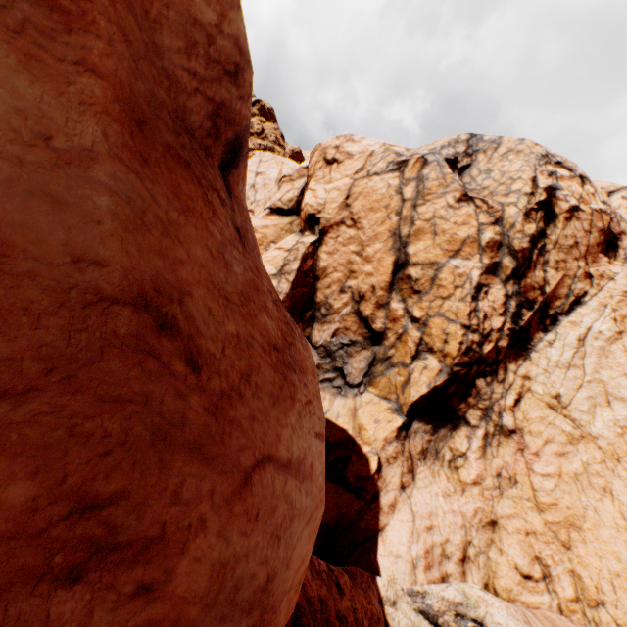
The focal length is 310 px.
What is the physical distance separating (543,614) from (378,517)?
21.0 feet

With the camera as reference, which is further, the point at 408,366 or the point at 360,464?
the point at 408,366

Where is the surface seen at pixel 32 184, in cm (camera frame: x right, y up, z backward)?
(-115, 53, -129)

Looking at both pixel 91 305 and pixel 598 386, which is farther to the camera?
pixel 598 386

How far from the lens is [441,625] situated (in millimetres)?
10938

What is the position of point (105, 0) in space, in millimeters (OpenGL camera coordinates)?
(-1030, 1548, -1551)

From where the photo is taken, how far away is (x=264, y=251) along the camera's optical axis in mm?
22969

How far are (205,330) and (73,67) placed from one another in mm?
1429

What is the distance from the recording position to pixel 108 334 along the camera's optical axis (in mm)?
1363

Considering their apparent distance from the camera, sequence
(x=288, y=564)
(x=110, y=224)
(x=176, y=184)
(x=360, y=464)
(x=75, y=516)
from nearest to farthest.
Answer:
(x=75, y=516), (x=110, y=224), (x=176, y=184), (x=288, y=564), (x=360, y=464)

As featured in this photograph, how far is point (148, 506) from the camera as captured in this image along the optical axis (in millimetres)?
1364

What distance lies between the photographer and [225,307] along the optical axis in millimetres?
2344

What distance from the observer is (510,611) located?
35.4 ft

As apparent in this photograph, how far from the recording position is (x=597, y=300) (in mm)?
17500

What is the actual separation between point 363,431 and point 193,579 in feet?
52.3

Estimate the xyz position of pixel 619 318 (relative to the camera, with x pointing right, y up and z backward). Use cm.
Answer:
(1678, -30, -1719)

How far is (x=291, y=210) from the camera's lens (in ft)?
84.4

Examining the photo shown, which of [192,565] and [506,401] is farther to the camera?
[506,401]

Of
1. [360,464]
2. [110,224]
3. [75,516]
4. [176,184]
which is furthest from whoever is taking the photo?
[360,464]

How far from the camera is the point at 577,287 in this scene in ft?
57.7

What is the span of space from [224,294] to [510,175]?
67.7ft

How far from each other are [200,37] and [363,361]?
58.9 ft

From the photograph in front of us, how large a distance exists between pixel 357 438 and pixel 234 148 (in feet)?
51.6
